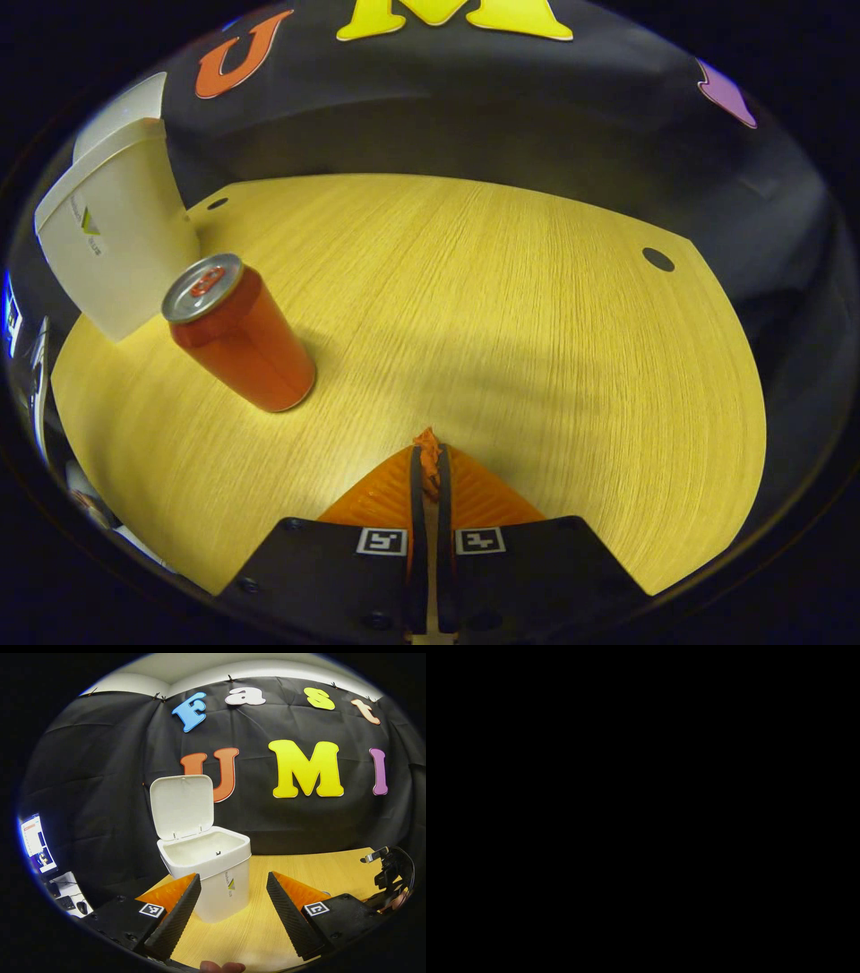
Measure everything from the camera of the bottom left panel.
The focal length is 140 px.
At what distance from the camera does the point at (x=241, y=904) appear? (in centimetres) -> about 32.4 centimeters
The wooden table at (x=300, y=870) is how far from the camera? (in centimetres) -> about 46.5 centimeters
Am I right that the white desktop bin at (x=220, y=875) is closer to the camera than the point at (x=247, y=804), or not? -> yes
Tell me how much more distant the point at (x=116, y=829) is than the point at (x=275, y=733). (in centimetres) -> about 17.9 centimeters
